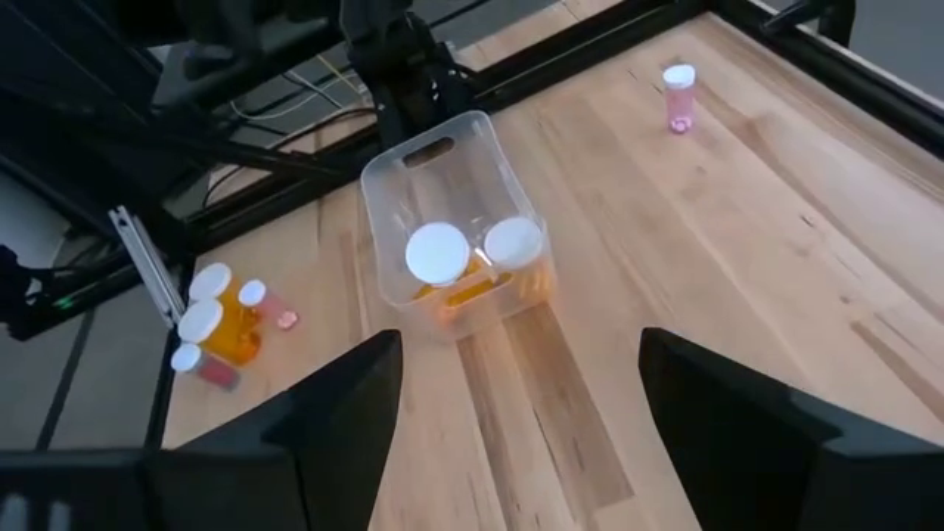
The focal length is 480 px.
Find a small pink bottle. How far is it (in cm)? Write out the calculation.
Position in the image: (679, 96)
Edges: (679, 64), (679, 133)
Size in the image = 133 - 64 = 69 px
True size ≈ 6.5 cm
Depth = focal length · true size / size in the image = 480 · 6.5 / 69 = 45.2 cm
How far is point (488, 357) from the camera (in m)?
0.401
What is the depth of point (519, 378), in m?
0.382
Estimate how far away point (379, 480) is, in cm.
9.1
